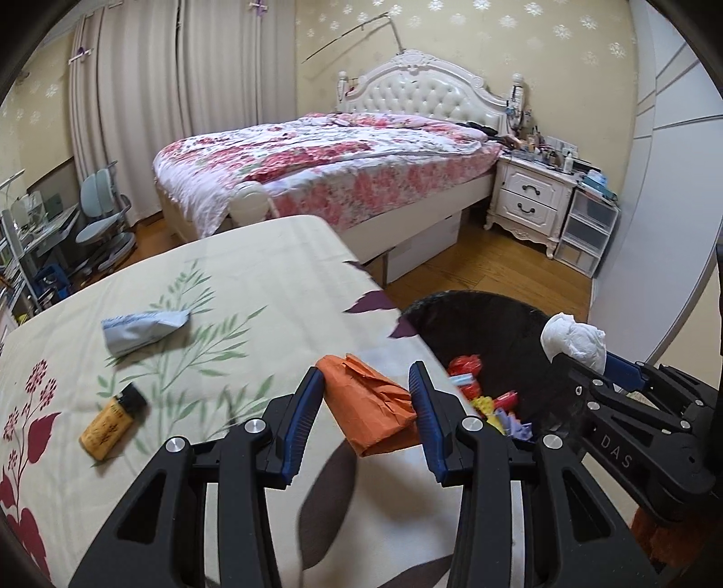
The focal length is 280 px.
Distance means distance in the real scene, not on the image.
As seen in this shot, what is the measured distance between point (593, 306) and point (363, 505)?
1.560 metres

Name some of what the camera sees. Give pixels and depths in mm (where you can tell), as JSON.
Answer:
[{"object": "grey pouch", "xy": [140, 333], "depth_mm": 181}, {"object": "orange paper", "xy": [375, 407], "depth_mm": 104}, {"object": "lighter", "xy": [113, 421]}, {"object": "tabletop", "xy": [253, 272], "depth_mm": 278}]

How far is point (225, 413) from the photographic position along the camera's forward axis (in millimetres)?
158

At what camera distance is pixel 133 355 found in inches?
7.27

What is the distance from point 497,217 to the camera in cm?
166.6

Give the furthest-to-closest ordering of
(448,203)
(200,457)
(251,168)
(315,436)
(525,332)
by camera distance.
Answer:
(448,203) → (251,168) → (525,332) → (315,436) → (200,457)

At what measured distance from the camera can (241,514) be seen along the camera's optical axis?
4.2 cm

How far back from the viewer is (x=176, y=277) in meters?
0.274

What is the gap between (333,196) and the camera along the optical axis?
0.726m

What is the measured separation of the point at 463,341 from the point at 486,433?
0.325 metres

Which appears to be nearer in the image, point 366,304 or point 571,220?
point 366,304

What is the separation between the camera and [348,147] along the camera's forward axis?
0.813 metres

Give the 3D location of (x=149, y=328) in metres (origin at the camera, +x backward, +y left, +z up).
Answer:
(-0.185, 0.183, -0.021)

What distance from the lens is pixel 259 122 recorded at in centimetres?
240.1

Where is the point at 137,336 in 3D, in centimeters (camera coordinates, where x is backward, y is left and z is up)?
(-17.9, 19.5, -2.8)

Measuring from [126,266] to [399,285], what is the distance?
1981mm

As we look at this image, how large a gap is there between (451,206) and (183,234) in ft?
5.395

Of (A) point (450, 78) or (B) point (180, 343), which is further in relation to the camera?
(A) point (450, 78)
